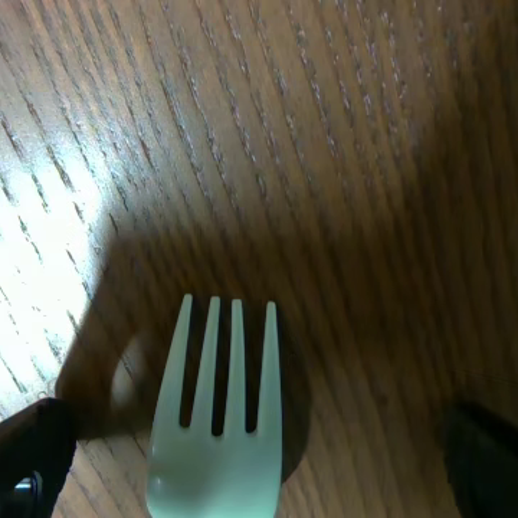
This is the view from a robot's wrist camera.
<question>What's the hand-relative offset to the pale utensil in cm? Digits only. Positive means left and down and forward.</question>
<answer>(0.7, 0.3, -1.0)</answer>
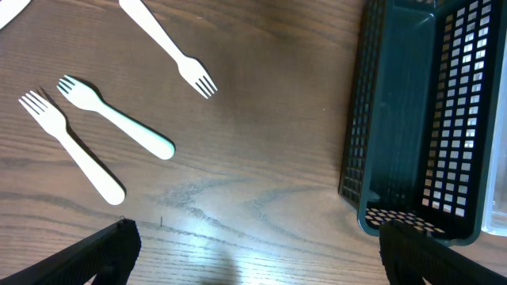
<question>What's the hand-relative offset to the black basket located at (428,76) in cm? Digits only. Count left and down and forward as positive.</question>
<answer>(-23.1, -0.2, 27.3)</answer>
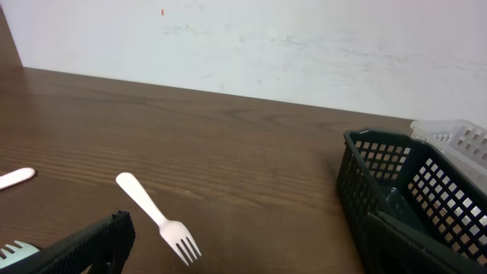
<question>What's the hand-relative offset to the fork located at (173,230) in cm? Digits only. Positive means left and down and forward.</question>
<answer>(7.9, 13.9, 12.7)</answer>
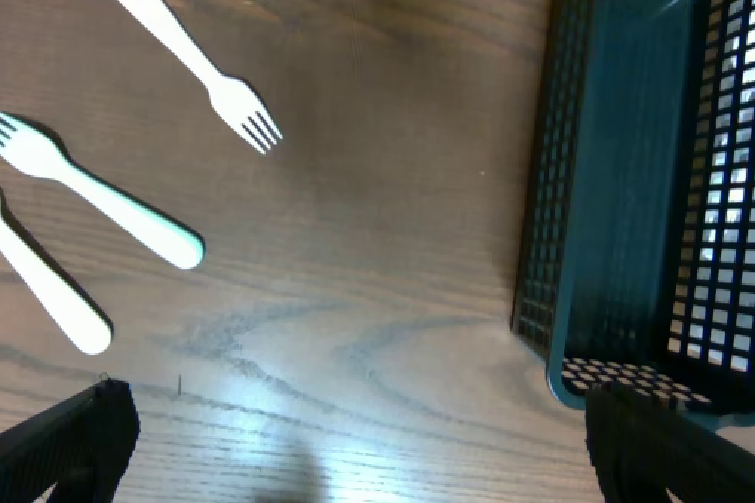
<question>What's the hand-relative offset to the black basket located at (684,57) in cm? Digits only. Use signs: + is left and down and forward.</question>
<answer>(-23.5, -3.7, 29.0)</answer>
